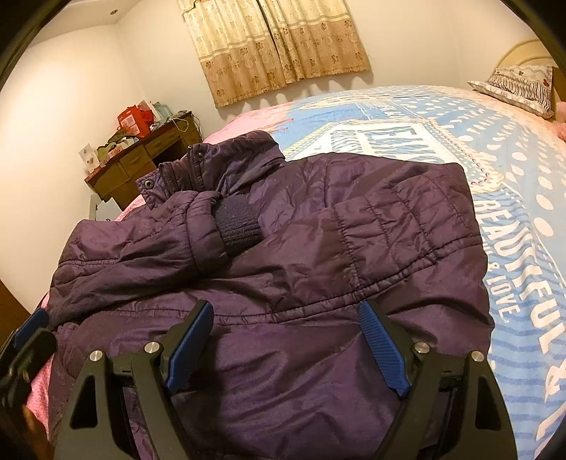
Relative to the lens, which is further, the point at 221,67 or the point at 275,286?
the point at 221,67

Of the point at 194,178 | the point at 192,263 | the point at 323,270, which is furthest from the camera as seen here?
the point at 194,178

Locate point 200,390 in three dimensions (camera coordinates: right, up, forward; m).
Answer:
(-0.044, -0.076, 0.088)

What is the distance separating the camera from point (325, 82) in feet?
4.710

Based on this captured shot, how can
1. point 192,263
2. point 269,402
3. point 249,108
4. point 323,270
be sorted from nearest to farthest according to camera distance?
point 269,402
point 323,270
point 192,263
point 249,108

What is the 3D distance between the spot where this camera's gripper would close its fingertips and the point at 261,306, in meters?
0.017

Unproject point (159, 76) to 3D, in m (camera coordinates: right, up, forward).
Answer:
(-1.301, 1.708, 1.459)

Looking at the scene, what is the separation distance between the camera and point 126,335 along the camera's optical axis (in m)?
0.111

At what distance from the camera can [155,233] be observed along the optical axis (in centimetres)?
16.6

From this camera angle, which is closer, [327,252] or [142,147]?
[327,252]

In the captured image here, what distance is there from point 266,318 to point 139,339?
8.9 centimetres

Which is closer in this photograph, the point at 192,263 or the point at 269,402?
the point at 269,402

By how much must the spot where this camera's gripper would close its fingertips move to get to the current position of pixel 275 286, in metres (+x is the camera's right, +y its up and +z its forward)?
(-0.007, 0.010, 0.004)

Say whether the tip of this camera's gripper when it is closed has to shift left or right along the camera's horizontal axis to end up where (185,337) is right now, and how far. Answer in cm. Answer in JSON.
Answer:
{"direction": "left", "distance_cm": 4.3}

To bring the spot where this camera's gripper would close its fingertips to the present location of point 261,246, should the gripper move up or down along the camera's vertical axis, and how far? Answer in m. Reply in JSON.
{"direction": "up", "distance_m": 0.034}

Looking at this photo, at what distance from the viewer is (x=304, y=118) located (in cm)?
54.2

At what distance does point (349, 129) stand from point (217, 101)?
1.823m

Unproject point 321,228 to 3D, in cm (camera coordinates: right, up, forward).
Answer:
(2.3, 1.0, 14.0)

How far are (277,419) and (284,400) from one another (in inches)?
0.43

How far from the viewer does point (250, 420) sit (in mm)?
77

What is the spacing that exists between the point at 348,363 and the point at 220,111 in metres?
2.217

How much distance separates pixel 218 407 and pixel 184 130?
216.0 cm

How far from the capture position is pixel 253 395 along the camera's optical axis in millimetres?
86

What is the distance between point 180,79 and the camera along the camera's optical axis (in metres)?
1.504

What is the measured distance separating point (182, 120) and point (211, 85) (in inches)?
16.75

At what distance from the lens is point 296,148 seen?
1.196ft

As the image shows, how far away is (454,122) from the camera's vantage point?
0.308 meters
